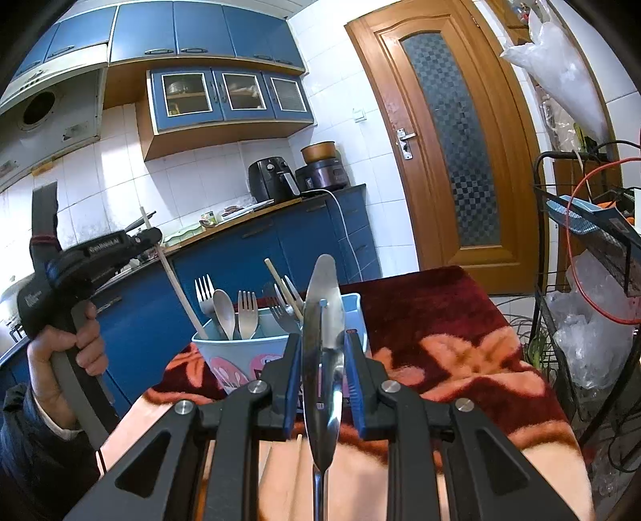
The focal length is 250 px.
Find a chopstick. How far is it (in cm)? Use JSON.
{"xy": [283, 288], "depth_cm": 25.8}
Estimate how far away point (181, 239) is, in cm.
107.6
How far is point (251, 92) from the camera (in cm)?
108.4
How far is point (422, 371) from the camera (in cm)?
25.7
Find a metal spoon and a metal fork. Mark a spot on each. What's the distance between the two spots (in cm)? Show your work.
Metal spoon: at (223, 306), depth ≈ 28.3 cm
Metal fork: at (248, 308), depth ≈ 27.8 cm
Offset in the image plane ≈ 3.4 cm
Depth offset = 28.3 − 27.8 = 0.5 cm
Distance = √(offset in the image plane² + depth offset²) = √(3.4² + 0.5²) = 3.4 cm
